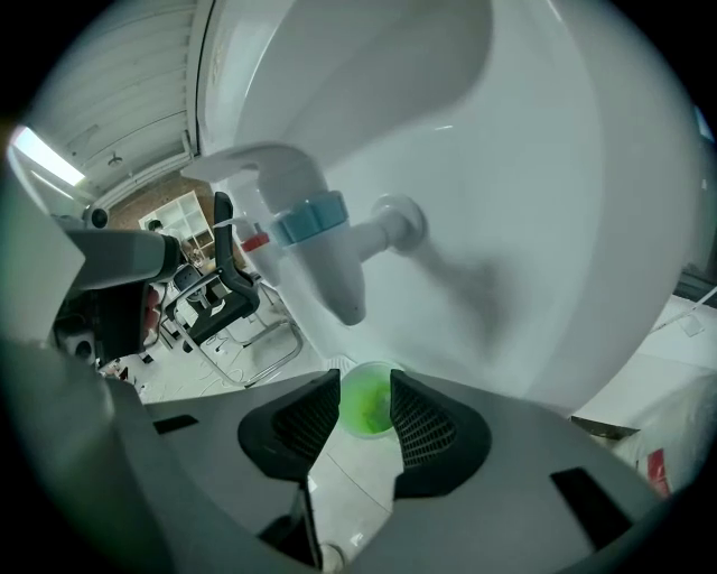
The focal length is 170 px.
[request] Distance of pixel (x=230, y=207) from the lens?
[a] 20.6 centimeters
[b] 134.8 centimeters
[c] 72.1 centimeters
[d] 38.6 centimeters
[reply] [c]
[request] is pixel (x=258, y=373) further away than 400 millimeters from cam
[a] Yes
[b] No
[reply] [a]
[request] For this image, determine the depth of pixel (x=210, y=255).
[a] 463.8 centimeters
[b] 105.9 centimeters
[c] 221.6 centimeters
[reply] [c]
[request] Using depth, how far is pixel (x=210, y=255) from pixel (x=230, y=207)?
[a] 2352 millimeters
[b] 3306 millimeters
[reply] [a]
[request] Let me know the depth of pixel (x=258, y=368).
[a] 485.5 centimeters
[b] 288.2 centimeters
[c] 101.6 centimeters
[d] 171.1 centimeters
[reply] [c]
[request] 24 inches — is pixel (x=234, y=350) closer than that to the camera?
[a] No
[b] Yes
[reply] [a]
